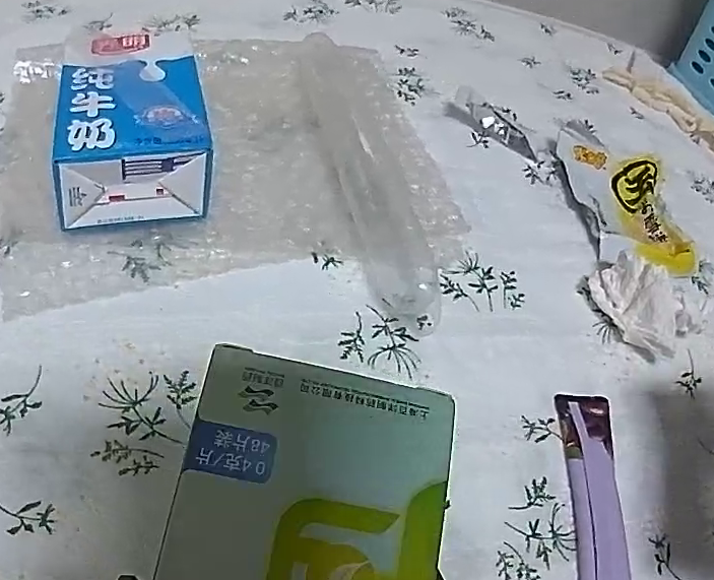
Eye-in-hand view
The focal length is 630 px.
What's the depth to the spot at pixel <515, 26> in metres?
0.507 meters
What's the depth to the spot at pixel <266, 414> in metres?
0.110 meters
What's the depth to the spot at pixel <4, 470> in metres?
0.190 meters
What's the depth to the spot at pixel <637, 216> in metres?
0.366 meters
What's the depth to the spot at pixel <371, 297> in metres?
0.275 meters
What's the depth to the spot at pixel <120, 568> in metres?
0.180 meters
